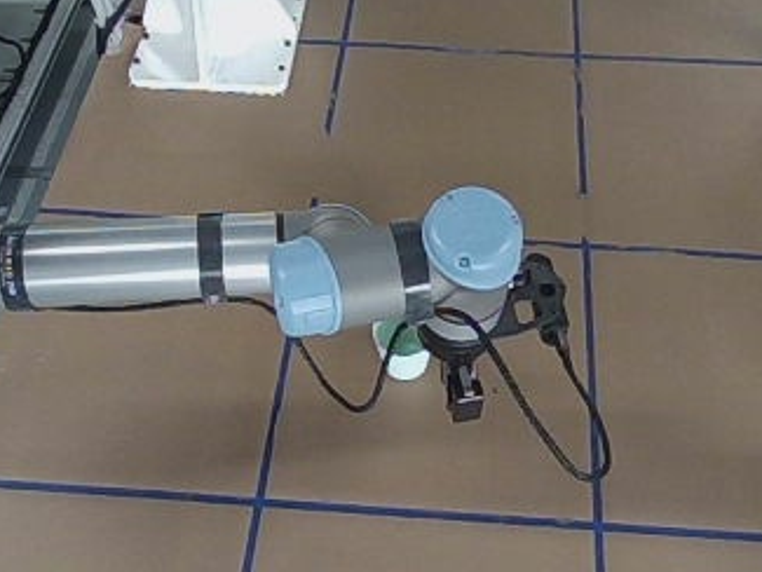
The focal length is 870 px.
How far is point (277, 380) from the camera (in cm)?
111.7
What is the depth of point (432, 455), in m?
1.056
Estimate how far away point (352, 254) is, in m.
0.650
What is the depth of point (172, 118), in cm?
138.1
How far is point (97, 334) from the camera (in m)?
1.153
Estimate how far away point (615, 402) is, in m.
1.098
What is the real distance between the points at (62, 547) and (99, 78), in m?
0.772
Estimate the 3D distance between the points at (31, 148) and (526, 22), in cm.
158.4
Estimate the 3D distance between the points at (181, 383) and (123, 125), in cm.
47.9
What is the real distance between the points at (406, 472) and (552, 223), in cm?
43.0
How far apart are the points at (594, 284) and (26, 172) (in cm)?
181.6
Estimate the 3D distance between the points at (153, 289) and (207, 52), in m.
0.729
